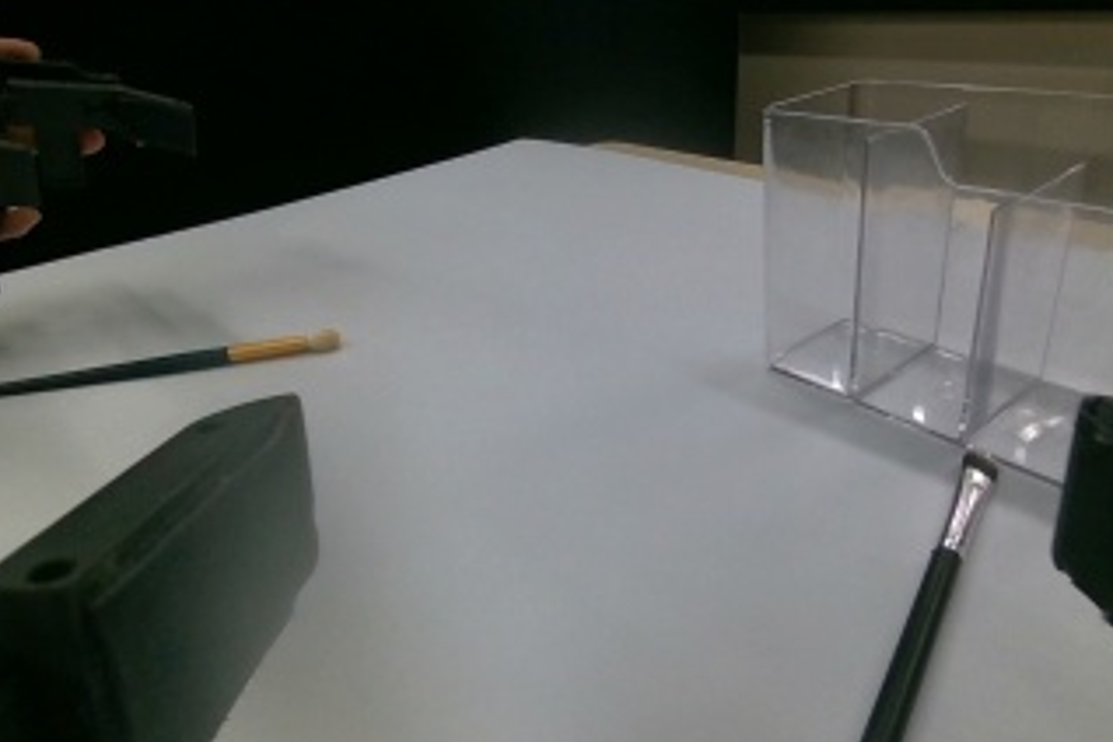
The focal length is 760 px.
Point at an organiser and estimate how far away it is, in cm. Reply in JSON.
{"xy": [1002, 222], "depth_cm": 20.4}
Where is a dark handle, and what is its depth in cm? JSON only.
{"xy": [883, 736], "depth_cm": 15.5}
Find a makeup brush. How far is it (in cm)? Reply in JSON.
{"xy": [250, 351], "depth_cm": 34.4}
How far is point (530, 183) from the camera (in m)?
0.57
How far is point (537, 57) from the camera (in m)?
1.08
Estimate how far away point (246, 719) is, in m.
0.18
